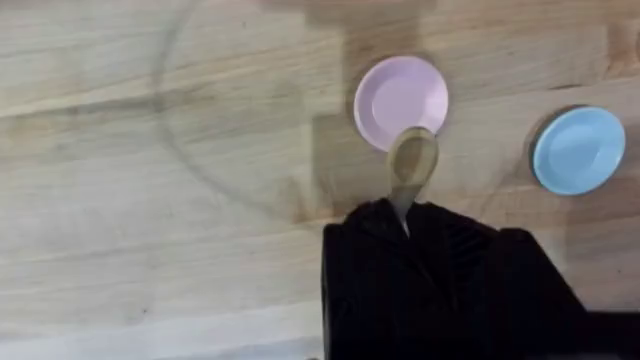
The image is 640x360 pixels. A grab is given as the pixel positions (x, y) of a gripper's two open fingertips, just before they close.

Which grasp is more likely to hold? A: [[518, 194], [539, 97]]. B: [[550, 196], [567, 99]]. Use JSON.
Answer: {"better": "B", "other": "slips"}

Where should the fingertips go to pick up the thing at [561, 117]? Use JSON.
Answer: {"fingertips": [[547, 194], [599, 102]]}

